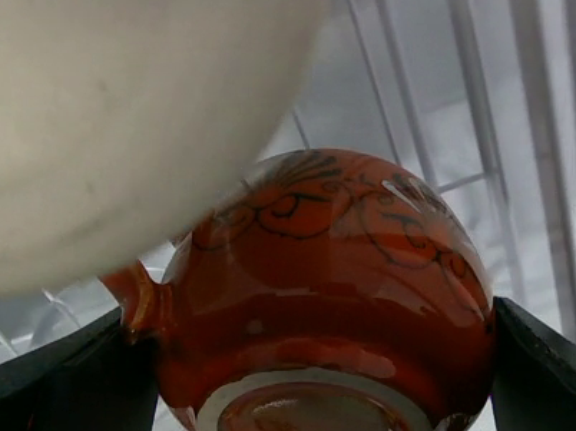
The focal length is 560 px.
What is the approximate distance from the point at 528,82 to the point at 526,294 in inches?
4.17

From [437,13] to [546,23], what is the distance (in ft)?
0.138

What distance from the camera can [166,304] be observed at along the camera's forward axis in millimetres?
118

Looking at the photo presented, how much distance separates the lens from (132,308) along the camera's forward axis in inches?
4.67

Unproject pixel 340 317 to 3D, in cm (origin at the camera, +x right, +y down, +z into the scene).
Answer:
(1.0, 1.9, 10.2)

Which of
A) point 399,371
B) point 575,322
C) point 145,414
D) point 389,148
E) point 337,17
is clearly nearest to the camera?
point 399,371

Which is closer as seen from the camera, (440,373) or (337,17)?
(440,373)

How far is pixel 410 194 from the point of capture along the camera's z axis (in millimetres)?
124

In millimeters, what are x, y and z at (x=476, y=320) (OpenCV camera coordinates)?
(39, 22, 112)

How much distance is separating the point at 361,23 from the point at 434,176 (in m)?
0.070

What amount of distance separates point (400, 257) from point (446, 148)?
13.1cm

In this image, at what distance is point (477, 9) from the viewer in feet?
0.657

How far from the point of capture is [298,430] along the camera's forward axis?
0.117m

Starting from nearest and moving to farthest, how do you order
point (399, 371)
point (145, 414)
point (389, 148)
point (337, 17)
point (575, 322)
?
1. point (399, 371)
2. point (145, 414)
3. point (337, 17)
4. point (389, 148)
5. point (575, 322)

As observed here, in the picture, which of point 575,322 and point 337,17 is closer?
point 337,17

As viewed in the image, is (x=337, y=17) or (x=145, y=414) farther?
(x=337, y=17)

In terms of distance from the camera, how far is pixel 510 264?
0.831 feet

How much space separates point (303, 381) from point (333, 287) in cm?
1.9

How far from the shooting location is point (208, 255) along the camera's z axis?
11.6cm

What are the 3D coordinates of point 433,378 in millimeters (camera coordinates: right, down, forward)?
(28, 32, 105)

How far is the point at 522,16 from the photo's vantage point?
20.1 centimetres

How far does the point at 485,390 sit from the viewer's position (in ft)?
0.378

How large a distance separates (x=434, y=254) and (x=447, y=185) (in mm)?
130
